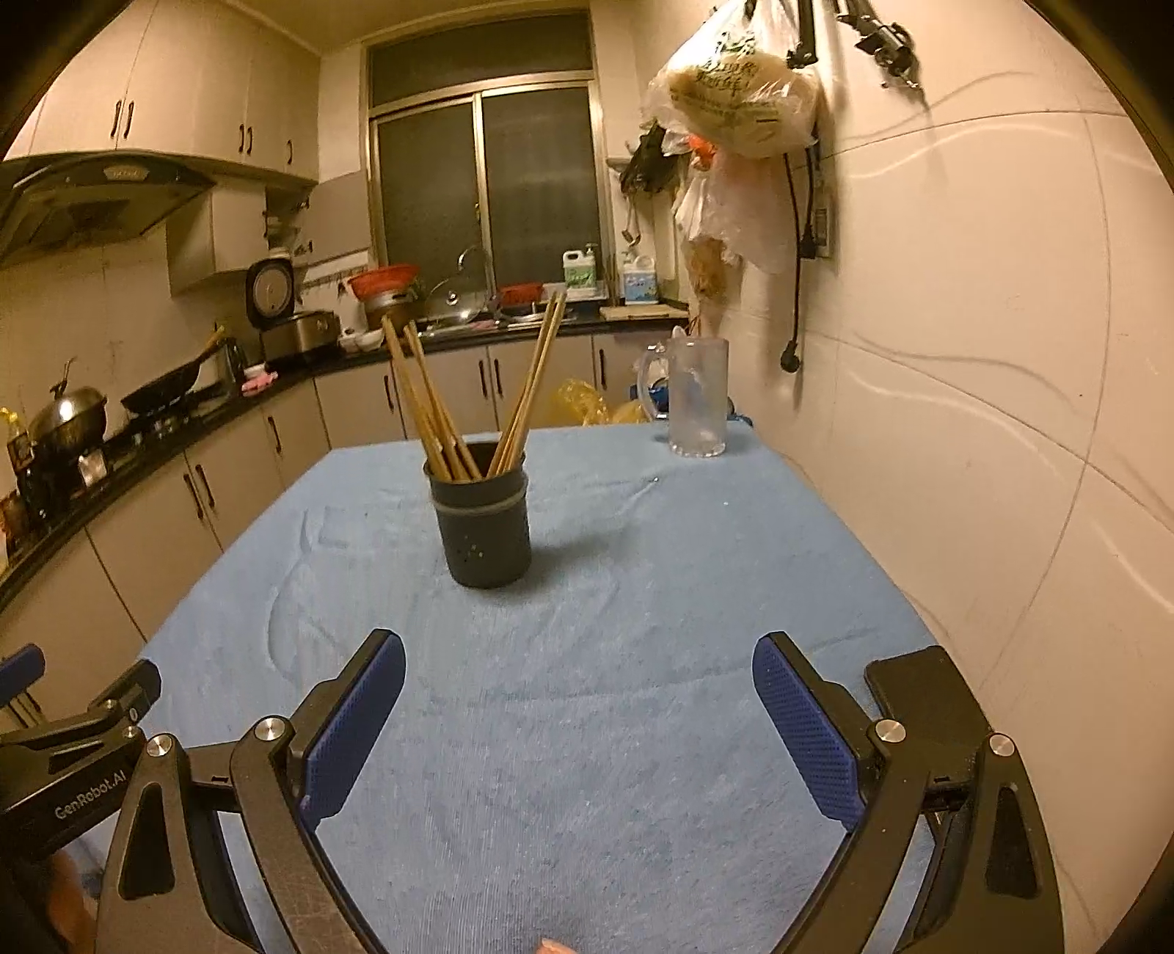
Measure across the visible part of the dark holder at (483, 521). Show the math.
Actual span ≈ 7.1 cm
Edges: (439, 527), (527, 523)
Apparent span = √((527 - 439)² + (527 - 523)²) = 88 px
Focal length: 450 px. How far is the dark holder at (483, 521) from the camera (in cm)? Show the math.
Depth = focal length · actual span / apparent span = 450 · 7.1 / 88 = 36.3 cm
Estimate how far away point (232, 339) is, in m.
1.388
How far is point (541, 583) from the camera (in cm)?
36.6
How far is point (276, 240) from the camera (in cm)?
149.9
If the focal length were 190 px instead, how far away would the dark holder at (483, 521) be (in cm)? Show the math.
Depth = focal length · actual span / apparent span = 190 · 7.1 / 88 = 15.3 cm
